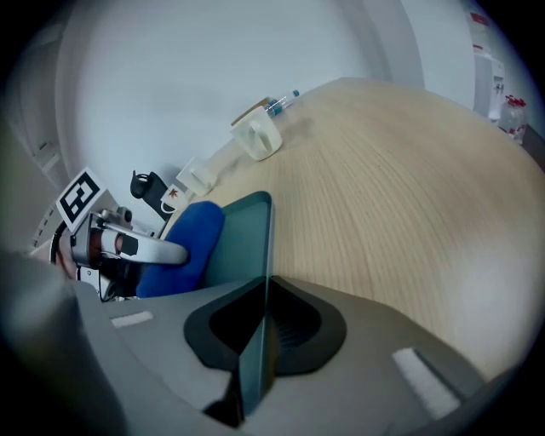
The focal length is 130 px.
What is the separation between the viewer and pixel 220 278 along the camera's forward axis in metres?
0.147

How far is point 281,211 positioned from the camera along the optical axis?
0.153m

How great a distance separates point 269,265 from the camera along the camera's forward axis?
0.388ft

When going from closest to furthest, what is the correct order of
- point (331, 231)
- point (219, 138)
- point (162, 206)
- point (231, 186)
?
point (331, 231), point (231, 186), point (162, 206), point (219, 138)

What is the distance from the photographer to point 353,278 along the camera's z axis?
7.7cm

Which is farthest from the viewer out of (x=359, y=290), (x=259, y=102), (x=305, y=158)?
(x=259, y=102)

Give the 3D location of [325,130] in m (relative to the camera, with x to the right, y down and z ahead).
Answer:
(0.095, -0.154, 0.196)

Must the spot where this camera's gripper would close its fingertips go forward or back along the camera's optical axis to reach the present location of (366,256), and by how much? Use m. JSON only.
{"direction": "back", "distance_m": 0.027}

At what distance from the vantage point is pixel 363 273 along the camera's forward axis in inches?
2.95

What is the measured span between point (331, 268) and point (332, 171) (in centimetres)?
10.9

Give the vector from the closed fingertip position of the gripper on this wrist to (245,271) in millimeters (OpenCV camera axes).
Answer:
(-24, 9, 32)

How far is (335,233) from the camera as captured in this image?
0.337ft

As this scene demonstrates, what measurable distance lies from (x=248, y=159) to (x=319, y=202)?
259mm

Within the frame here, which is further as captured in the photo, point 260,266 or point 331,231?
point 260,266

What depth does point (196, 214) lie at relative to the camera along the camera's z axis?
6.39 inches

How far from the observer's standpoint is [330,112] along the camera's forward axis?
0.746 feet

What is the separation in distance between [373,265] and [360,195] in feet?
0.210

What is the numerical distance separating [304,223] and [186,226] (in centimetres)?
14.7

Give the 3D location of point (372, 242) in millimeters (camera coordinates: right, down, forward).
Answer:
(75, 19, 82)

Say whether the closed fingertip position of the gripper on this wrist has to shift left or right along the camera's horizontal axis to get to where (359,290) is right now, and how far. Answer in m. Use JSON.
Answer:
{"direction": "right", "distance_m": 0.066}

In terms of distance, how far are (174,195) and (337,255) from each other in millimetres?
520

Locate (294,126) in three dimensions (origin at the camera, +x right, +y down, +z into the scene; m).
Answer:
(0.053, -0.227, 0.282)

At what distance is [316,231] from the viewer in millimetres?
115

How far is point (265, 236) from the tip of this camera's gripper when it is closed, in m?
0.051

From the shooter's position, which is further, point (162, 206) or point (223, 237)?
point (162, 206)

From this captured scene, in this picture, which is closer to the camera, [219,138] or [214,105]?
[214,105]

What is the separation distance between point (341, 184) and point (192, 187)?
14.74 inches
